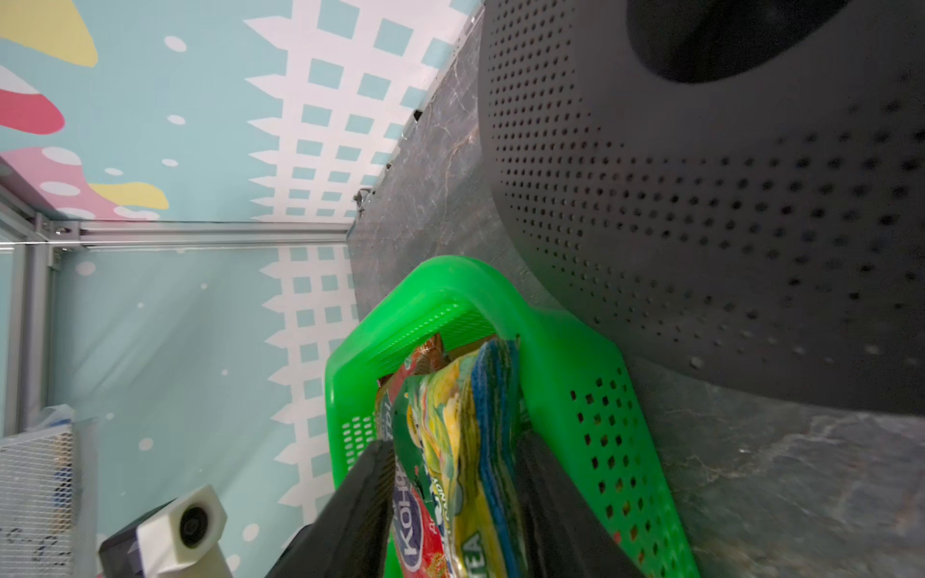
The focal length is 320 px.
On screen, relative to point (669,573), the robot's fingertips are higher.
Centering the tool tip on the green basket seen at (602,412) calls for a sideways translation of 5.7 centimeters right.
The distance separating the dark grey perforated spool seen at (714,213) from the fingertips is 9.6 centimeters.
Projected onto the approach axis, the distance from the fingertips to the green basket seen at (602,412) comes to 3.0 centimeters.
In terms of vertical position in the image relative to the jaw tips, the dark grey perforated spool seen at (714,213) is further up.
